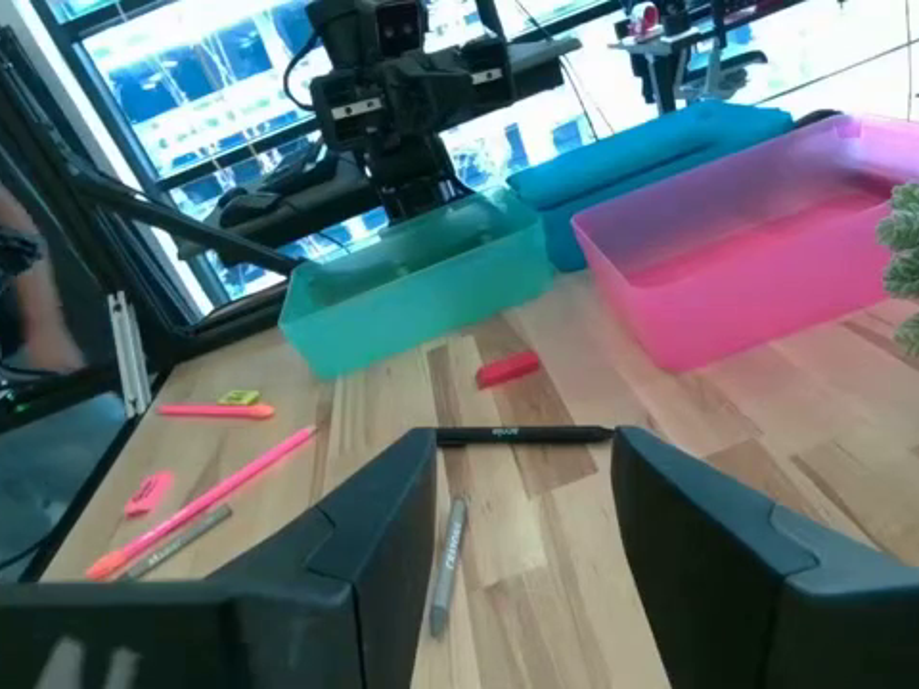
Prompt: Of the two upright gridlines in a rule-of-thirds overlay, which one, right or left, is more distant from the pink pencil @ column 113, row 561?
a. left
b. right
Response: b

Prompt: Which side of the frame, left or right, would you cut away to lose the pen @ column 519, row 433 while keeping the pink pencil @ column 113, row 561?
a. right
b. left
Response: a

Prompt: With y measured upward from the image's bottom edge, is the y of the pen @ column 519, row 433 less than the y of the pink pencil @ column 113, row 561?
a. no
b. yes
Response: a

Prompt: To reach the pink bin @ column 732, row 289 from the image centre, should the gripper move towards or away from the image's right edge?
a. towards
b. away from
Response: a

